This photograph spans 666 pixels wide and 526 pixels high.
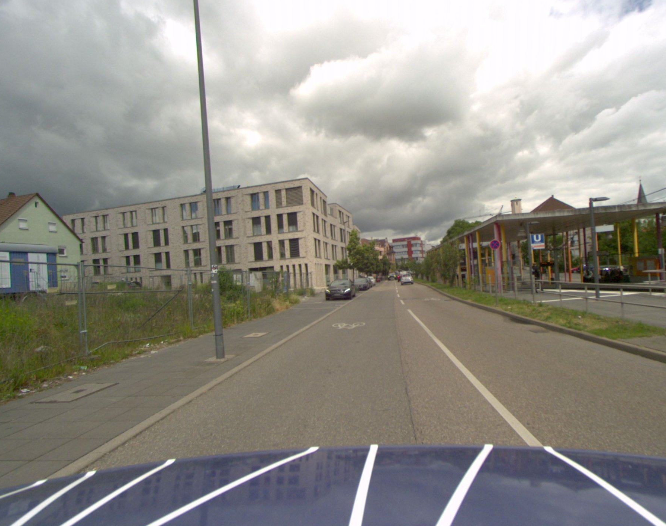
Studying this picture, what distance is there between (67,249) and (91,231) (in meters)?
19.5

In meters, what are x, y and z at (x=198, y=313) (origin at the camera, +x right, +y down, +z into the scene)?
(-4.39, 1.70, 11.95)

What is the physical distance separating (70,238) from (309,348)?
43265 mm

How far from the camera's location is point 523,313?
11.5m

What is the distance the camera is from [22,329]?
7.47 metres

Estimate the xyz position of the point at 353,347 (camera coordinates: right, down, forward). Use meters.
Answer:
(0.55, 2.04, 8.10)

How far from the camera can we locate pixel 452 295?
21.2 meters

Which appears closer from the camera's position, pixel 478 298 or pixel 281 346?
pixel 281 346

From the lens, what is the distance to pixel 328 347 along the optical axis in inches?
323

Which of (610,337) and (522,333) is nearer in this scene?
(610,337)

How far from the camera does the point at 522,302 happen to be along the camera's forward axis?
15.1 m

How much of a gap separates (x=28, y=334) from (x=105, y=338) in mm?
1265

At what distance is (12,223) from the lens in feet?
120

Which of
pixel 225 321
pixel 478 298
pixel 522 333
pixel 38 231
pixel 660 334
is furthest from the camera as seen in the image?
pixel 38 231

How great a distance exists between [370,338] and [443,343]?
2148 millimetres

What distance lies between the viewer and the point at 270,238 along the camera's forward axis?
46.4 meters

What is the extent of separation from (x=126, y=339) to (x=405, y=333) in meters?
7.09

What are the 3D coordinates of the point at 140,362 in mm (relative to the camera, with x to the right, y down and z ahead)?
(-4075, 2173, 7829)

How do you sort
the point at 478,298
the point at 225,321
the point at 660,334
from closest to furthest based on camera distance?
the point at 660,334
the point at 225,321
the point at 478,298

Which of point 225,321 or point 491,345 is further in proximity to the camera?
point 225,321

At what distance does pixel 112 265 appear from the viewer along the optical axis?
56437 mm

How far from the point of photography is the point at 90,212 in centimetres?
5804

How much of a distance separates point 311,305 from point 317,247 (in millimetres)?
26828
